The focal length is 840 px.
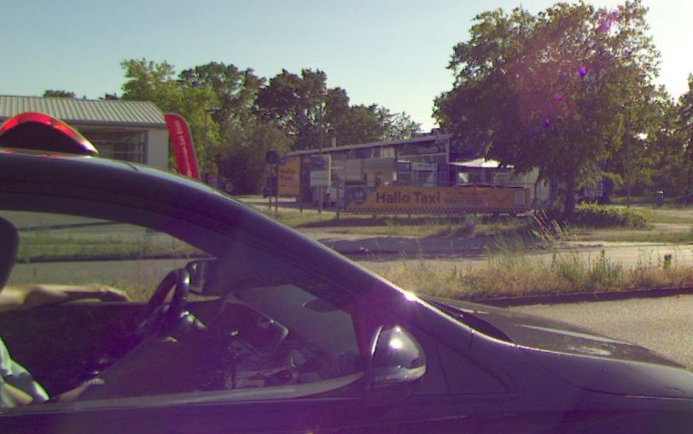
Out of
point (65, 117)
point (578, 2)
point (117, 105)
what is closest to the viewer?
point (578, 2)

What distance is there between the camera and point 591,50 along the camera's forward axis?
28350mm

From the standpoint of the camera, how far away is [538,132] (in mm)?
30063

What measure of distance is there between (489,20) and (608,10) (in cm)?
454

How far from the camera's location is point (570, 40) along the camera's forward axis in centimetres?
3151

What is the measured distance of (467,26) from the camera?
105ft

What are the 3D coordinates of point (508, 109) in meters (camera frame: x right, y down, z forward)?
(5.50, -3.49, 27.84)

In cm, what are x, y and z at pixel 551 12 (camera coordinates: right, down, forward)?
(771, -738, 3047)

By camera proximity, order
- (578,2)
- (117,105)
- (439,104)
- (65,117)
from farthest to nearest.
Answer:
(117,105) > (65,117) > (439,104) > (578,2)

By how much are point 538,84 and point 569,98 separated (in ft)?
4.26

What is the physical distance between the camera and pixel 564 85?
30.3 m

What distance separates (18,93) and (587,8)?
43.4 meters

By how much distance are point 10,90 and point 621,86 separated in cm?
4692

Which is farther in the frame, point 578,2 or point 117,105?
point 117,105

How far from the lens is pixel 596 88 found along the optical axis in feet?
101

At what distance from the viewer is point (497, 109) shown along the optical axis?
96.4 feet

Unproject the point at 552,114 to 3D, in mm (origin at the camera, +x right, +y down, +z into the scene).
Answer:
(8120, -3858, 32085)

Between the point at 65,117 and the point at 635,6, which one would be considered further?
the point at 65,117

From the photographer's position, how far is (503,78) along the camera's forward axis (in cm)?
3266

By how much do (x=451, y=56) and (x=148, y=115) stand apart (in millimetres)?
29595

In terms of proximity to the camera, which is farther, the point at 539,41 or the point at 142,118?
the point at 142,118

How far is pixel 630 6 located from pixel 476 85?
6.53 m

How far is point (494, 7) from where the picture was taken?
2935 centimetres
